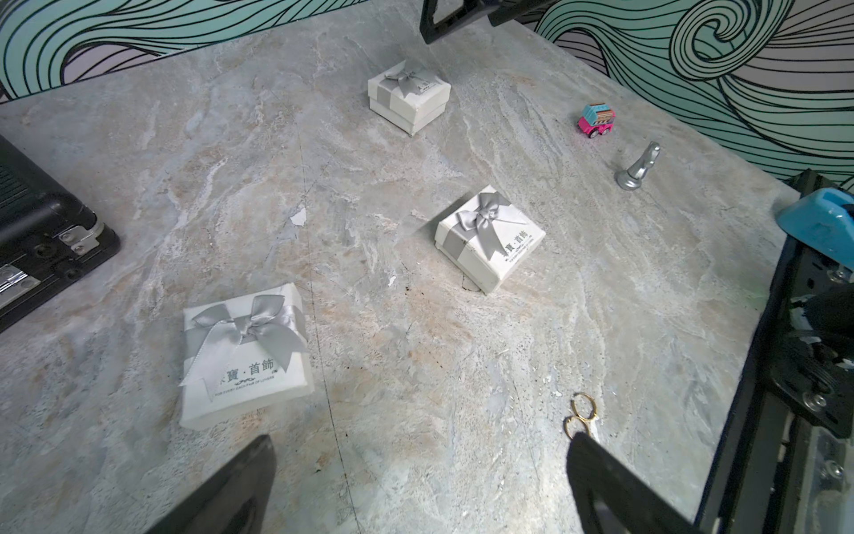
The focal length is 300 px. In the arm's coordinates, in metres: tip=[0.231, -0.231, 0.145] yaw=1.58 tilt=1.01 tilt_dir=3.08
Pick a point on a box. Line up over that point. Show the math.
Box: at (487, 236)
Going straight down, the gripper lands at: (400, 453)
Gap right in the image ≈ 0.072 m
Gap up in the image ≈ 0.159 m
Image right, in the arm's axes = (cos(yaw), sin(yaw)) = (cos(1.58), sin(1.58)) = (-0.009, 1.000)
Image up, in the arm's axes = (-sin(yaw), cos(yaw)) = (-1.000, -0.009)
Move = gap right · image right + gap up · image up = 0.072 · (-0.009, 1.000) + 0.159 · (-1.000, -0.009) = (-0.160, 0.071) m
New position = tip + move = (0.231, -0.231) + (-0.160, 0.071) = (0.071, -0.160) m
Length of the move = √((-0.160)² + 0.071²) = 0.175 m
Lined up before the move (within 0.02 m)? 0.175 ≥ 0.02, so no
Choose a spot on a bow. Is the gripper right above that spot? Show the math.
Bow: at (407, 76)
Going straight down, the gripper lands at: (400, 453)
Gap right in the image ≈ -0.006 m (measured in the arm's xy plane; from this camera angle, the point appears right of the landing spot)
Gap up in the image ≈ 0.377 m
Image right, in the arm's axes = (cos(yaw), sin(yaw)) = (cos(1.58), sin(1.58)) = (-0.009, 1.000)
Image up, in the arm's axes = (-sin(yaw), cos(yaw)) = (-1.000, -0.009)
Move = gap right · image right + gap up · image up = -0.006 · (-0.009, 1.000) + 0.377 · (-1.000, -0.009) = (-0.377, -0.009) m
New position = tip + move = (0.231, -0.231) + (-0.377, -0.009) = (-0.146, -0.240) m
Length of the move = √((-0.377)² + (-0.009)²) = 0.377 m
Lined up (within 0.02 m)? 0.377 ≥ 0.02, so no
